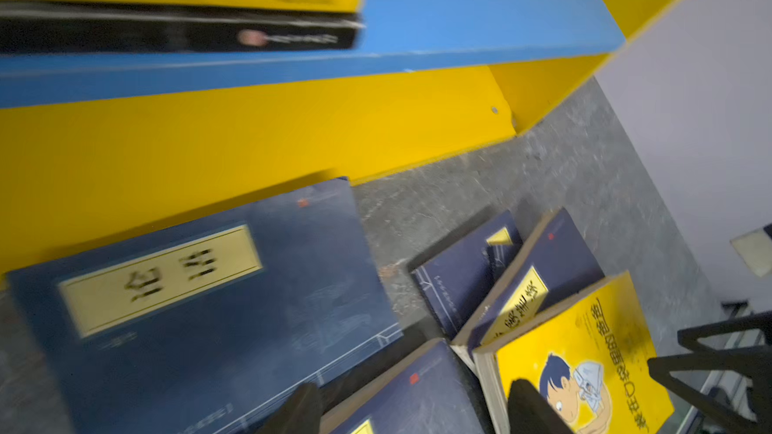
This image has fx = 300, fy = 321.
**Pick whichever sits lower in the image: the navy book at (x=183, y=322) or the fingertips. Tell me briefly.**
The fingertips are lower in the image.

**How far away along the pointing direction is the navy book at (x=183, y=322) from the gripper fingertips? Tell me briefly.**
The navy book at (x=183, y=322): 0.075 m.

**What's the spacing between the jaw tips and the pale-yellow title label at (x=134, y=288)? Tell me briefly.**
0.178 m.

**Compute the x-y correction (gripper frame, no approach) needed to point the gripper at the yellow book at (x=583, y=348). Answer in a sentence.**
Move the gripper 0.151 m to the right and 0.110 m down.

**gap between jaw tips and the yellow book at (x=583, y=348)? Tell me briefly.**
Something like 0.224 m.

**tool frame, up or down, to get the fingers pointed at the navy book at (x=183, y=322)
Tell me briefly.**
The gripper should go down.

